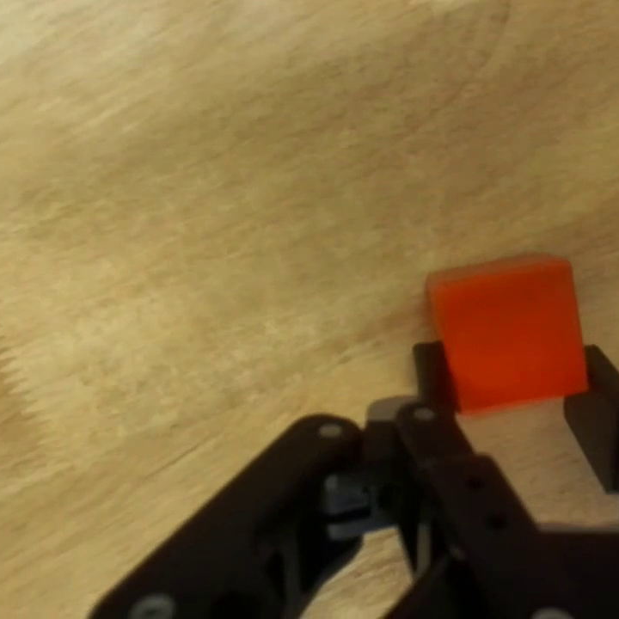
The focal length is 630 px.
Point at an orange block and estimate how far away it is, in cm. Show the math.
Location: (505, 316)
Edge pixels: (496, 261), (521, 403)
Apparent span = √((521 − 496)² + (403 − 261)²) = 144 px
True span ≈ 3.4 cm
Depth = focal length × true span / apparent span = 630 × 3.4 / 144 = 14.9 cm
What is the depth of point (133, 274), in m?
0.17
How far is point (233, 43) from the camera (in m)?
0.16
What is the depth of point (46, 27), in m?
0.16
